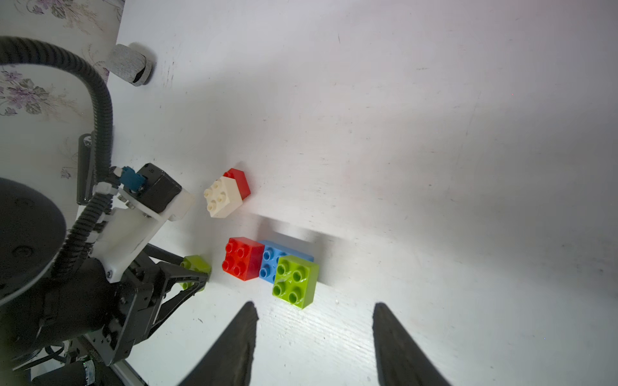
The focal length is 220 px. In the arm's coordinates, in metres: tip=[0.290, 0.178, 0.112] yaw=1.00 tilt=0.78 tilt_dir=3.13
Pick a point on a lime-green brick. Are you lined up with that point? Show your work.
Lime-green brick: pixel (297, 271)
Going straight down, the gripper lands at: (367, 275)
Gap right in the picture ≈ -0.048 m
Gap up in the picture ≈ 0.005 m
Picture right, in the arm's axes = (cos(yaw), sin(yaw)) = (cos(1.00), sin(1.00)) = (0.540, 0.841)
Picture up, in the arm's axes = (-sin(yaw), cos(yaw)) = (-0.841, 0.540)
Move = gap right × picture right + gap up × picture up = -0.048 × (0.540, 0.841) + 0.005 × (-0.841, 0.540) = (-0.030, -0.038) m
Target = tip + move = (0.290, 0.178) + (-0.030, -0.038) = (0.260, 0.140) m
Length of the move = √((-0.030)² + (-0.038)²) = 0.048 m
Lined up (within 0.02 m)? 0.048 ≥ 0.02, so no
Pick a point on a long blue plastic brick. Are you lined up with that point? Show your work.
Long blue plastic brick: pixel (275, 250)
Going straight down, the gripper lands at: (367, 275)
Gap right in the picture ≈ -0.084 m
Gap up in the picture ≈ 0.018 m
Picture right, in the arm's axes = (cos(yaw), sin(yaw)) = (cos(1.00), sin(1.00)) = (0.540, 0.841)
Picture up, in the arm's axes = (-sin(yaw), cos(yaw)) = (-0.841, 0.540)
Move = gap right × picture right + gap up × picture up = -0.084 × (0.540, 0.841) + 0.018 × (-0.841, 0.540) = (-0.060, -0.061) m
Target = tip + move = (0.290, 0.178) + (-0.060, -0.061) = (0.230, 0.117) m
Length of the move = √((-0.060)² + (-0.061)²) = 0.086 m
Lined up (within 0.02 m)? 0.086 ≥ 0.02, so no
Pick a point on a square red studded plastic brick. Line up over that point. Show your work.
Square red studded plastic brick: pixel (241, 264)
Going straight down, the gripper lands at: (367, 275)
Gap right in the picture ≈ -0.108 m
Gap up in the picture ≈ 0.005 m
Picture right, in the arm's axes = (cos(yaw), sin(yaw)) = (cos(1.00), sin(1.00)) = (0.540, 0.841)
Picture up, in the arm's axes = (-sin(yaw), cos(yaw)) = (-0.841, 0.540)
Move = gap right × picture right + gap up × picture up = -0.108 × (0.540, 0.841) + 0.005 × (-0.841, 0.540) = (-0.063, -0.088) m
Target = tip + move = (0.290, 0.178) + (-0.063, -0.088) = (0.227, 0.090) m
Length of the move = √((-0.063)² + (-0.088)²) = 0.108 m
Lined up before the move (within 0.02 m)? 0.108 ≥ 0.02, so no
